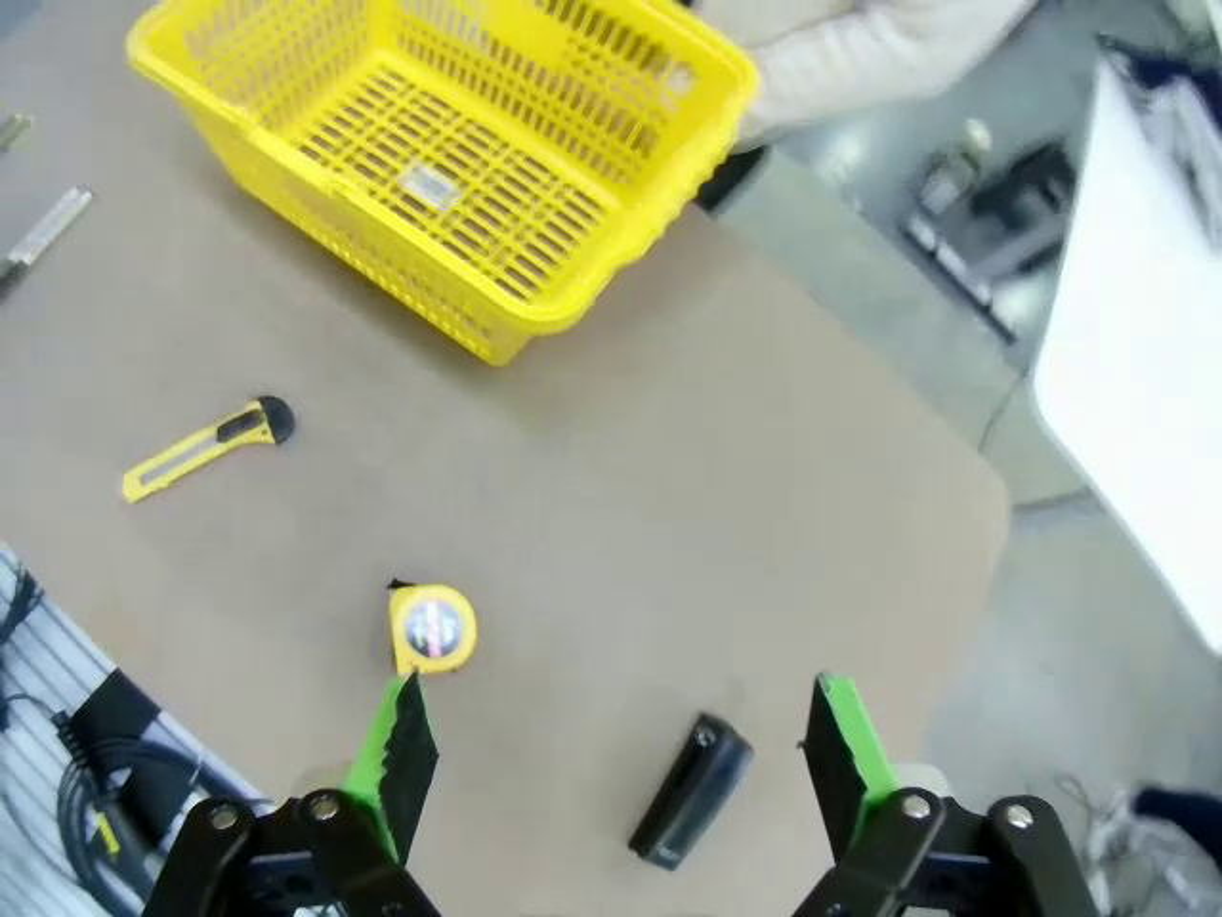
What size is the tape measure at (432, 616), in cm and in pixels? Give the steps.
Actual span ≈ 6.0 cm
Edge pixels: (432, 585), (432, 673)
Apparent span = 673 − 585 = 88 px
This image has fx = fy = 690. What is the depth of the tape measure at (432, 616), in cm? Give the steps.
Depth = focal length × actual span ÷ apparent span = 690 × 6.0 ÷ 88 = 47.0 cm
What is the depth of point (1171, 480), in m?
0.74
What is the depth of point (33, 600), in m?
0.49
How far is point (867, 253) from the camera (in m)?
1.80
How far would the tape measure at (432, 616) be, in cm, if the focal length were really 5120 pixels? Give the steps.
Depth = focal length × actual span ÷ apparent span = 5120 × 6.0 ÷ 88 = 349.1 cm
